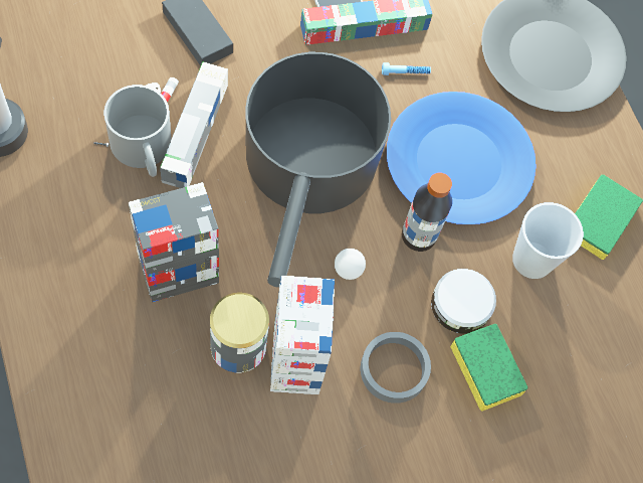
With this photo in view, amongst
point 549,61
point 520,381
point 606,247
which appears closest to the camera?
point 520,381

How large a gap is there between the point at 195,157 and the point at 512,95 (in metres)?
0.501

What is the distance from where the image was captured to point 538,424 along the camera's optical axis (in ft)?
4.564

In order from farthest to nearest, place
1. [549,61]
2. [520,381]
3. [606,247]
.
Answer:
[549,61] → [606,247] → [520,381]

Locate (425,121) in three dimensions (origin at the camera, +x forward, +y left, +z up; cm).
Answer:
(156.0, -15.5, 17.9)

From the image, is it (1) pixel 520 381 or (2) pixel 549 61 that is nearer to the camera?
(1) pixel 520 381

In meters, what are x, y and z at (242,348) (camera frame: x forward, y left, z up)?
(1.290, 0.098, -0.132)

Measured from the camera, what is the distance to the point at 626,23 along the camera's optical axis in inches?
105.38

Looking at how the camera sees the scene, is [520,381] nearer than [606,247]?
Yes

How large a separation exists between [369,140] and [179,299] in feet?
1.216

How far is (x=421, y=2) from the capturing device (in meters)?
1.611

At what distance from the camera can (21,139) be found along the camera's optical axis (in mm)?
1480

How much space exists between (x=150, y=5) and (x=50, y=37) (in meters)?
0.160

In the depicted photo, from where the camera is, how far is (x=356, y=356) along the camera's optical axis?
4.619ft

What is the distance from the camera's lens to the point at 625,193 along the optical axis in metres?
1.520

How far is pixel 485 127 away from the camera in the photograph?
1568 millimetres

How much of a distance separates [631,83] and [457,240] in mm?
1310

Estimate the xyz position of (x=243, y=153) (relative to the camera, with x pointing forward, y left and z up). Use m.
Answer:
(1.522, 0.114, 0.128)

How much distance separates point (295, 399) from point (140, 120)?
47.4 centimetres

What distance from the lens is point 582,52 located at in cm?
164.4

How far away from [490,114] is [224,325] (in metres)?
0.551

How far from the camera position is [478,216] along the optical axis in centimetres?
149.4
